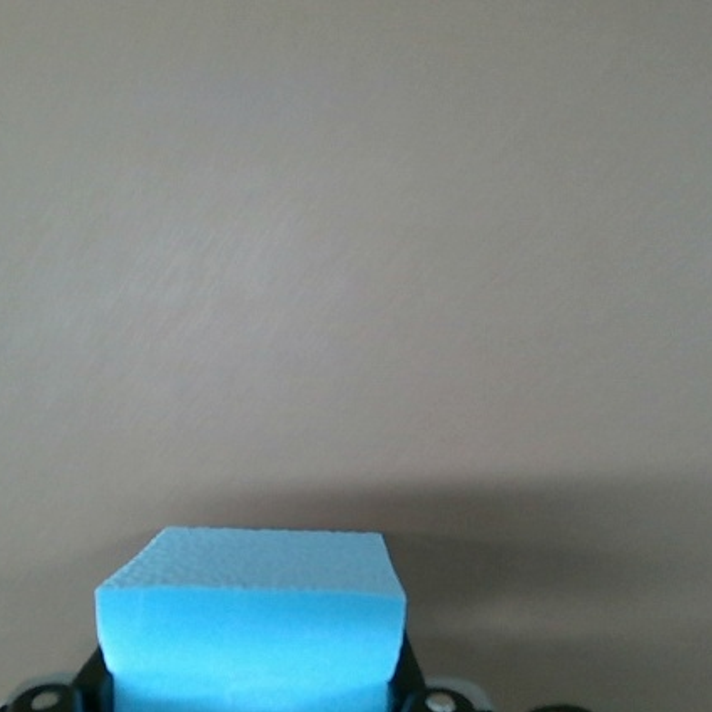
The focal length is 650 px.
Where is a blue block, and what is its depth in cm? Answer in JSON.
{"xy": [249, 642], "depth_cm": 12.3}
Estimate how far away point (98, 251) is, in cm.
18.5
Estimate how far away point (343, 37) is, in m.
0.182
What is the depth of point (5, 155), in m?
0.185
